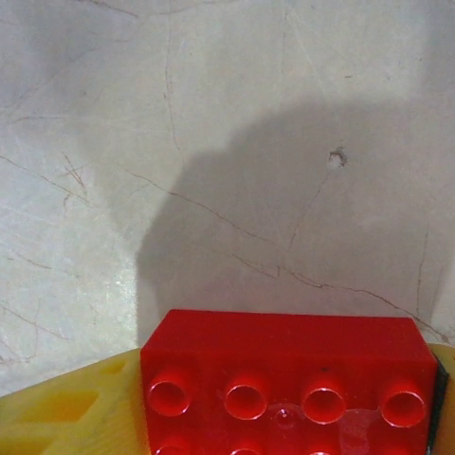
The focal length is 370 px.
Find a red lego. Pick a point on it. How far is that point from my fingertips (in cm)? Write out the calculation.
Where the fingertips would meet: pixel (288, 369), depth ≈ 9.3 cm
Red lego: pixel (240, 383), depth ≈ 7.5 cm
Forward = object depth − fingertip depth = 7.5 − 9.3 = -1.8 cm
Right of the fingertips ≈ -1.0 cm
Down from the fingertips ≈ -0.4 cm
Straight-line distance = √(forward² + right² + down²) = √((-1.8)² + (-1.0)² + (-0.4)²) = 2.1 cm
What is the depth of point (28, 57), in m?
0.084
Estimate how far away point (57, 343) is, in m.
0.102
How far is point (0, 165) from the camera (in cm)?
9.1
